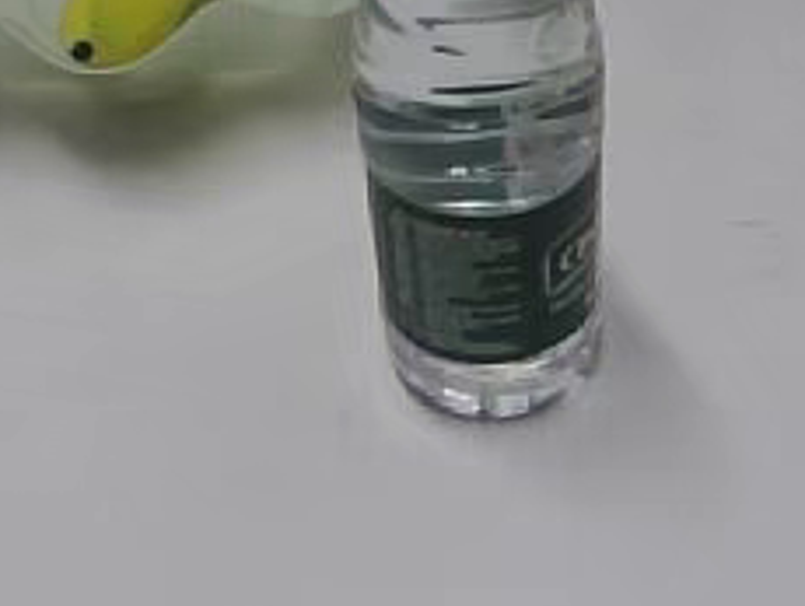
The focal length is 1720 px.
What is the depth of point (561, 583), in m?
0.418
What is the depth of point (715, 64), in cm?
54.6
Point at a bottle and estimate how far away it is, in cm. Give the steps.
Pixel: (470, 36)
Opposite edges: (355, 85), (600, 85)
Size in pixels = 600 - 355 = 245 px
Real size ≈ 5.5 cm
Distance from the camera = focal length * real size / size in pixels = 1720 * 5.5 / 245 = 38.6 cm
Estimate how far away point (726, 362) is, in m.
0.463
